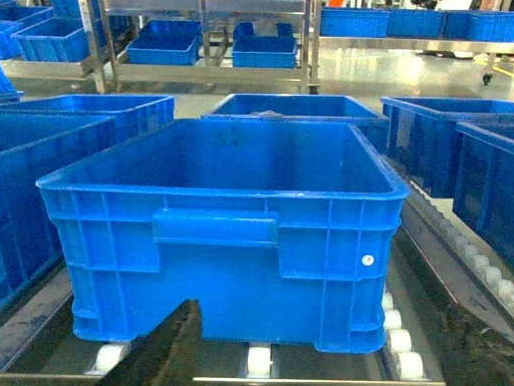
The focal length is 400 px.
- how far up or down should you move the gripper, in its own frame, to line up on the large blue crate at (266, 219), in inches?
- 3.3 in down.
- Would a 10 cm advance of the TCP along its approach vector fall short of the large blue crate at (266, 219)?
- Yes.
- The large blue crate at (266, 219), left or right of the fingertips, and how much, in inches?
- 1.0 in to the left.
